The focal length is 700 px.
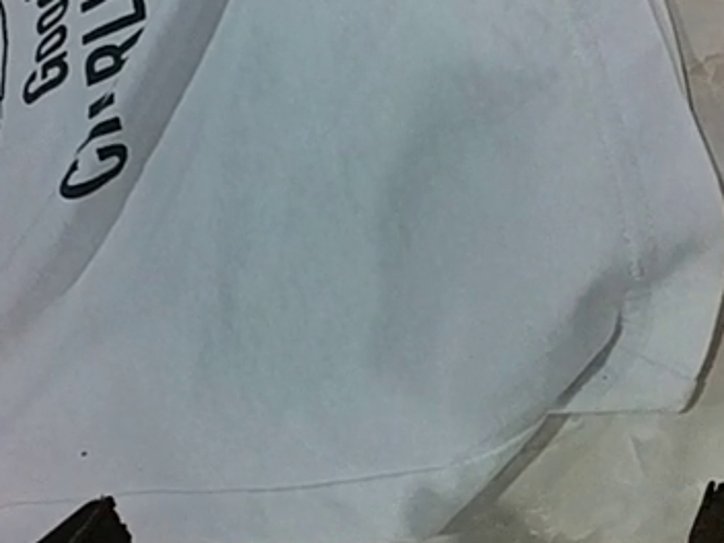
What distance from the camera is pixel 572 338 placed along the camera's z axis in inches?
7.03

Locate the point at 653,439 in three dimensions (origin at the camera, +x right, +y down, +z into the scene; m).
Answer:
(0.076, 0.046, 0.172)

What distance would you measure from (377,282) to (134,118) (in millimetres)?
110

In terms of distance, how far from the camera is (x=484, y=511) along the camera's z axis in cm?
18.8

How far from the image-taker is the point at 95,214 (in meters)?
0.24

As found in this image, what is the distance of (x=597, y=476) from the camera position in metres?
0.18

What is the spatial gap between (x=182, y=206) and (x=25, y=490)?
13.6 centimetres

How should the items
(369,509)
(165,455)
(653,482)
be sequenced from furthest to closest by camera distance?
(165,455)
(369,509)
(653,482)

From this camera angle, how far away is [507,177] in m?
0.19

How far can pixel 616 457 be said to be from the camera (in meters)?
0.18

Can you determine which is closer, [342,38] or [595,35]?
[595,35]

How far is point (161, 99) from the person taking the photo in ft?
0.78

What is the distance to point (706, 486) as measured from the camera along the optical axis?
16.6cm

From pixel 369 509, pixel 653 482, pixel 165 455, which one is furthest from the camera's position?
pixel 165 455

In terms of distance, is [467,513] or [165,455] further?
[165,455]

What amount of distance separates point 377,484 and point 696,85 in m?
0.14

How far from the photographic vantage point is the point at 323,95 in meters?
0.21

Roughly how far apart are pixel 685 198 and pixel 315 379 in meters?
0.12

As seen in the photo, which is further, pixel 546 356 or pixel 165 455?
pixel 165 455

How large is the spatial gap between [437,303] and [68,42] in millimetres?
182

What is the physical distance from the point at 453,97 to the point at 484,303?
0.06 m

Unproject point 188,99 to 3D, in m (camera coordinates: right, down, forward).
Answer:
(-0.060, -0.058, 0.232)

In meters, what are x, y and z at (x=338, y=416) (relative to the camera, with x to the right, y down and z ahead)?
(-0.007, 0.043, 0.205)
